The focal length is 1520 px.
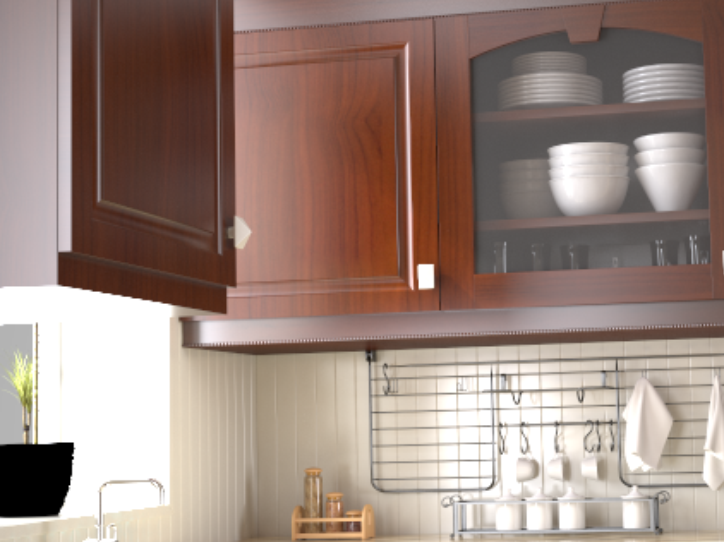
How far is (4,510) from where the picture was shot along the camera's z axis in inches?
115

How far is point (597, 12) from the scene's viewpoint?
3.15 m

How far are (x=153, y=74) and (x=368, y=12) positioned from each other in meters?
1.19

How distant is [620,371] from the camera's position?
3503 mm

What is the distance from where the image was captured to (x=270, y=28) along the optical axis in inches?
133

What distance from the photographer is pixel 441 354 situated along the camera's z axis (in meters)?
3.66

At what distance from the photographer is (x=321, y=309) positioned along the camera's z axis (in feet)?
10.7

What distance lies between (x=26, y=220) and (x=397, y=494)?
1.86 meters

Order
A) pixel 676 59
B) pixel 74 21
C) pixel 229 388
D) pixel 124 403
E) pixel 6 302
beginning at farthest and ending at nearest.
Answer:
pixel 229 388, pixel 124 403, pixel 676 59, pixel 6 302, pixel 74 21

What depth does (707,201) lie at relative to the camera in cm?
305

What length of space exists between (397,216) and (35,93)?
1.36 metres

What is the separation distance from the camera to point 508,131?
3.19 meters

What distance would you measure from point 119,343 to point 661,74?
1.29m

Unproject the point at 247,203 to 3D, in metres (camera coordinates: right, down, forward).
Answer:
(-0.24, -0.15, 3.35)

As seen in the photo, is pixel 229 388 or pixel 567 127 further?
pixel 229 388

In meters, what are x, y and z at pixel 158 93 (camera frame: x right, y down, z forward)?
(-0.29, -0.25, 2.22)

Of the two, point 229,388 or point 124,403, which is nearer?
point 124,403

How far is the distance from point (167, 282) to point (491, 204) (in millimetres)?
1091

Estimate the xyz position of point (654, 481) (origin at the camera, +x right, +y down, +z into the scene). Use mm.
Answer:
(680, 490, 3480)

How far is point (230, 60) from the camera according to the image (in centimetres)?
249

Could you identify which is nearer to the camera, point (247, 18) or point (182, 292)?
point (182, 292)

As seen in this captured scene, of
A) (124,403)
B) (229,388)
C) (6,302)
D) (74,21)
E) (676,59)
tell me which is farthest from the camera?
(229,388)

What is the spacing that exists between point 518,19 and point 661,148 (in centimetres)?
41
